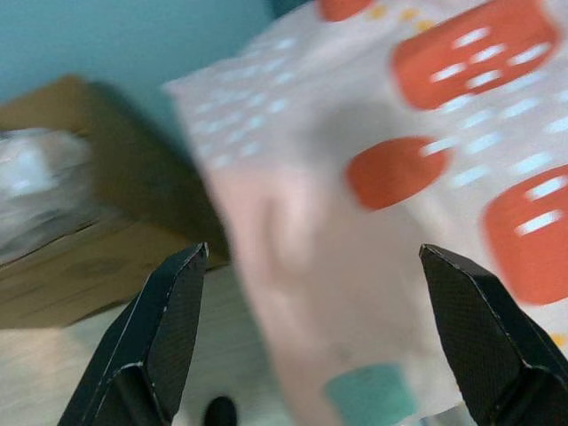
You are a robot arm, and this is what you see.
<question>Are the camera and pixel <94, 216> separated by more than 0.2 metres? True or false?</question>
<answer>true</answer>
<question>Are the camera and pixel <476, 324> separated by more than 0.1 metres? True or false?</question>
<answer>false</answer>
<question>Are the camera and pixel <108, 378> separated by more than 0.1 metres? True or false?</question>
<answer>false</answer>
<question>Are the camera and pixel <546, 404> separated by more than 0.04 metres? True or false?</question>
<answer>true</answer>
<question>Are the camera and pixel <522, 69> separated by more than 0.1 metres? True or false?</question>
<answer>true</answer>
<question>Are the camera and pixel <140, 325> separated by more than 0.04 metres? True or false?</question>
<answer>true</answer>
